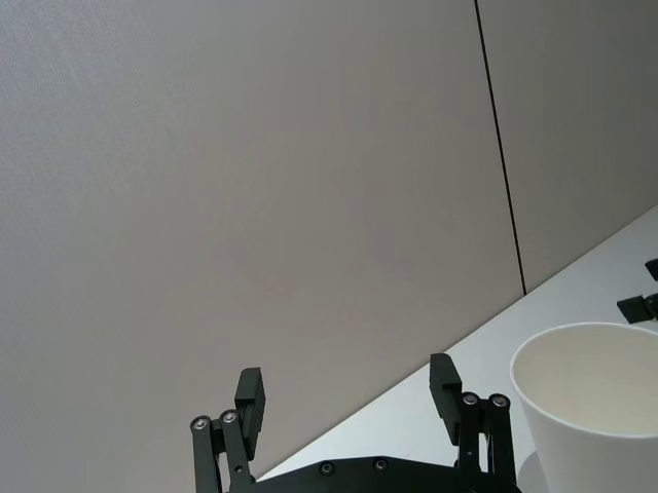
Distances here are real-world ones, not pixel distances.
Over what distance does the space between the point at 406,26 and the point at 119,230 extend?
0.986 ft

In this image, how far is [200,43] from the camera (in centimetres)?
28.9

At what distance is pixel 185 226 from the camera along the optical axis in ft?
0.985

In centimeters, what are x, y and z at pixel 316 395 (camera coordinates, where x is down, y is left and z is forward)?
(14.3, 1.3, 37.1)

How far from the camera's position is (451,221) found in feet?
1.395

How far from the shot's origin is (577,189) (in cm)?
51.9

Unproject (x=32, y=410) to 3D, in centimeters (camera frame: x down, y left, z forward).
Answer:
(11.3, 19.9, 26.7)

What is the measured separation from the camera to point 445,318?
0.438 metres

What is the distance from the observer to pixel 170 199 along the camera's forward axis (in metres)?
0.293

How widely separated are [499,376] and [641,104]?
449 millimetres

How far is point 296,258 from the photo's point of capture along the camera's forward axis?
346 millimetres

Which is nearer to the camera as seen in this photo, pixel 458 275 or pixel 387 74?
pixel 387 74

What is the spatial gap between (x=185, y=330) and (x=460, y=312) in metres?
0.289

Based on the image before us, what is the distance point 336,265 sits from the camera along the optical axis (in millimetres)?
365

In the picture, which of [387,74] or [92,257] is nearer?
[92,257]

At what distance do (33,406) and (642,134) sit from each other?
752mm

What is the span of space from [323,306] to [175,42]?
0.238 m

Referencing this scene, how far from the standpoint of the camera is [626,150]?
557 mm

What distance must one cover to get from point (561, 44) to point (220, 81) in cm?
40.4

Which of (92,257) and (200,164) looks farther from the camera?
(200,164)

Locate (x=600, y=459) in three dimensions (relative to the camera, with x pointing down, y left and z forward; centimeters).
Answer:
(9.7, -11.9, 17.7)

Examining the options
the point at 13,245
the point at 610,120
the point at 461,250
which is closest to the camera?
the point at 13,245

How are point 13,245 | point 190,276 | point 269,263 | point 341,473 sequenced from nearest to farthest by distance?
1. point 341,473
2. point 13,245
3. point 190,276
4. point 269,263
